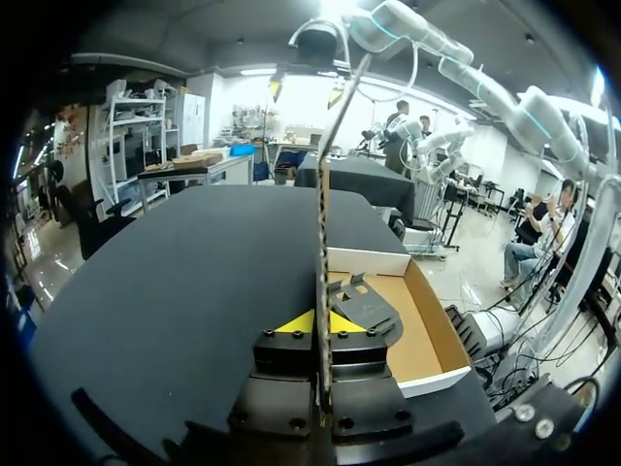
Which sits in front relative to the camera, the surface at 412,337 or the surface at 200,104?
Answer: The surface at 412,337 sits closer.
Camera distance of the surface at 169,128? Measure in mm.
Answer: Close to 2375 millimeters.
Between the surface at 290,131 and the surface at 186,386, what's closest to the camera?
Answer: The surface at 186,386 is the nearer one.
